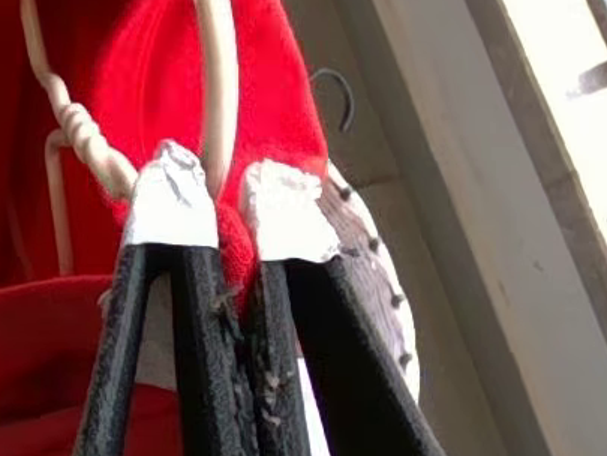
Camera-to-point [558, 54] range? Round it. Answer: 82 cm
From the camera, how far is point [415, 33]? Round it. Answer: 96 cm
Camera-to-point [468, 263] range? Round it. Answer: 99 cm
What is the distance between the camera and point [373, 102]? Round it. Answer: 107 cm
Please tell me the depth of point [582, 125] as seen from the camera. Round it. Answer: 81 cm
what's the real distance point [558, 54] to point [582, 125]
Round it. Answer: 6 cm
